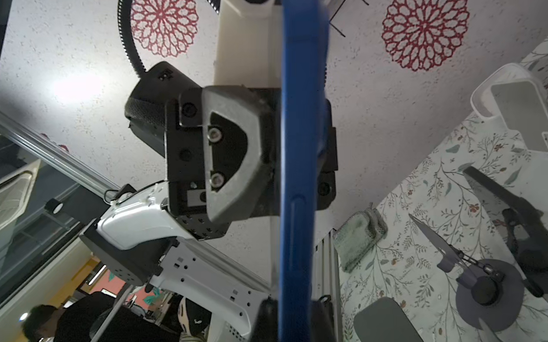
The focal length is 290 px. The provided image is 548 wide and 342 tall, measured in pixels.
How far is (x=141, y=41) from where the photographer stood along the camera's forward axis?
0.69 m

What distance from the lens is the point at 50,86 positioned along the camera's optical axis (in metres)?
0.78

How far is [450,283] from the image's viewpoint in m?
0.41

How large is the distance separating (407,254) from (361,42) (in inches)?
16.10

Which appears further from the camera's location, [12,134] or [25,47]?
[12,134]

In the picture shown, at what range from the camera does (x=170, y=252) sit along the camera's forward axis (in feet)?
1.58

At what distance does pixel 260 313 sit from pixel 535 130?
414mm

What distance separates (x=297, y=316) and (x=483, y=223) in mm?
454

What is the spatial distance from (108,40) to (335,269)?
2.408ft

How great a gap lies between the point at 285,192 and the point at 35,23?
3.010 ft

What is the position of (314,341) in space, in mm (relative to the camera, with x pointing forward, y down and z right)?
(76, 40, 11)

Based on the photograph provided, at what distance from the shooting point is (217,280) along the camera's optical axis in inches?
19.63

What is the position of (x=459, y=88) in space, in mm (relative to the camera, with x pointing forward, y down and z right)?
(610, -170, 409)

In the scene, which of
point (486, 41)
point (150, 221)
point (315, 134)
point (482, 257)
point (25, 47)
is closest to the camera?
point (315, 134)

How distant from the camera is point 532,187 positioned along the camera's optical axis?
1.196 feet

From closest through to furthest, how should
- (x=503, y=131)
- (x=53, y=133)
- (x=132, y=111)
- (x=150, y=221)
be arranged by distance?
(x=132, y=111), (x=150, y=221), (x=503, y=131), (x=53, y=133)

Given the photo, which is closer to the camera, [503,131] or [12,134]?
[503,131]

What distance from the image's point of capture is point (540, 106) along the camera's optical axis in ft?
1.02

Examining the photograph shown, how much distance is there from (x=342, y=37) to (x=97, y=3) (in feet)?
1.81

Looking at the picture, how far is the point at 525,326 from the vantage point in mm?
306

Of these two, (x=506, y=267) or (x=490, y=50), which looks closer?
(x=506, y=267)

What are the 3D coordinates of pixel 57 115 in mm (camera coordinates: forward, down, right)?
(808, -141, -569)

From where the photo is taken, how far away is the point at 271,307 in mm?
92
